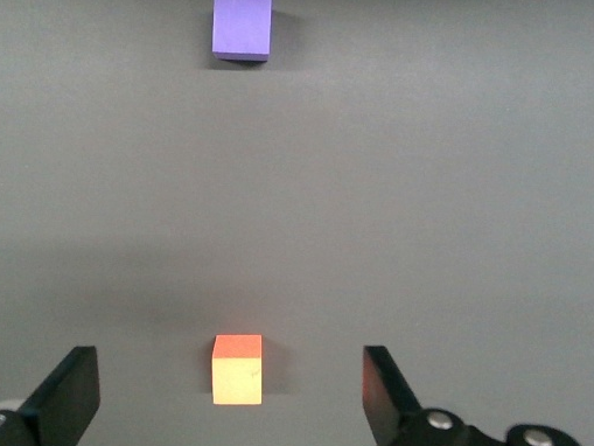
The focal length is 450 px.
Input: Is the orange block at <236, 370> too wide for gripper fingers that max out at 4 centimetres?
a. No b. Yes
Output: b
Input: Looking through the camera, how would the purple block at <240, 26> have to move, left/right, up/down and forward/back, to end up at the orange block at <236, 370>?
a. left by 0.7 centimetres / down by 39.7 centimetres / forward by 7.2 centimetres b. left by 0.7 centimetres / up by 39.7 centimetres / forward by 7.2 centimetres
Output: a
